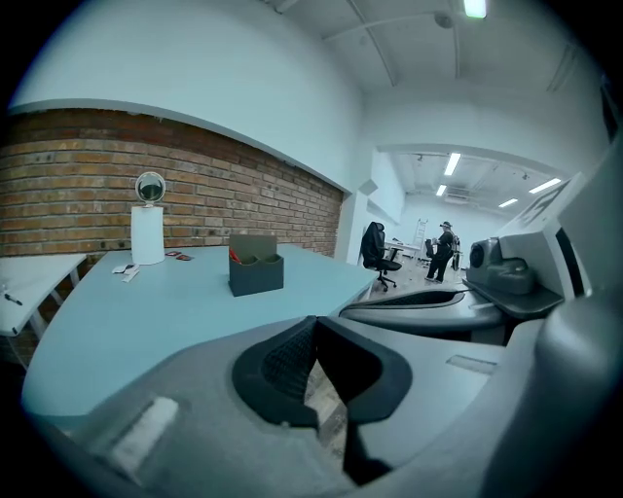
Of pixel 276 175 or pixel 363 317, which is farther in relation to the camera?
pixel 276 175

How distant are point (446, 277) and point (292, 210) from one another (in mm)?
4683

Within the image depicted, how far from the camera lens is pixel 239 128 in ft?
1.994

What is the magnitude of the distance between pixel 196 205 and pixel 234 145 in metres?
0.424

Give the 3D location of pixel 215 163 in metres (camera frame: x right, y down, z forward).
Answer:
(-0.546, -0.471, 0.672)

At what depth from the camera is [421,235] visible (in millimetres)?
4980

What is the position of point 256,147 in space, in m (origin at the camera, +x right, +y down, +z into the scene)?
(-0.352, -0.629, 0.784)

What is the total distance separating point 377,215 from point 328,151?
2.354 metres

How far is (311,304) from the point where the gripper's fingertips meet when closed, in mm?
294

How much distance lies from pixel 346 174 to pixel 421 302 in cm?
170.2

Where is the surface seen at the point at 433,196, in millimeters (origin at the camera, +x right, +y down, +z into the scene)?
(4729, -1979, 4628)

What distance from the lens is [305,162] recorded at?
103.1 cm

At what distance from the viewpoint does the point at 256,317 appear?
0.971 ft

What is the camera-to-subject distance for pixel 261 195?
0.955 meters

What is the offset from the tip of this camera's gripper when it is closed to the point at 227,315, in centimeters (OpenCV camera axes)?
(-19.5, 9.7, 16.9)

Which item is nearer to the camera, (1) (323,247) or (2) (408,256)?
(1) (323,247)

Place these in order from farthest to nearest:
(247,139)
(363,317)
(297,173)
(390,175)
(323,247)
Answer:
1. (390,175)
2. (323,247)
3. (297,173)
4. (247,139)
5. (363,317)

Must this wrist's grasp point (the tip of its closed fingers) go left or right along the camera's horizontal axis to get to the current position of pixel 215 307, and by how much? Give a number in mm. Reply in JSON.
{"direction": "left", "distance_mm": 235}

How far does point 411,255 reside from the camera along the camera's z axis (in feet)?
16.152

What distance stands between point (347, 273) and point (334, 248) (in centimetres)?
122.3

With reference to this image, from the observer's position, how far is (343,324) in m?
0.091

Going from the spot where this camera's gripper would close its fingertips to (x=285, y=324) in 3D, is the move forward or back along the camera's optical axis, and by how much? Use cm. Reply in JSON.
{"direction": "back", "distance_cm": 1.9}

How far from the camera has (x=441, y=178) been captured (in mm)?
3631

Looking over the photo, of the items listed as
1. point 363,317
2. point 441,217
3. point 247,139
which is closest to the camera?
point 363,317

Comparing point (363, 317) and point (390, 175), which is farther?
point (390, 175)

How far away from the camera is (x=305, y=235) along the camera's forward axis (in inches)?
55.11

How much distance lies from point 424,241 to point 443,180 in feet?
8.000
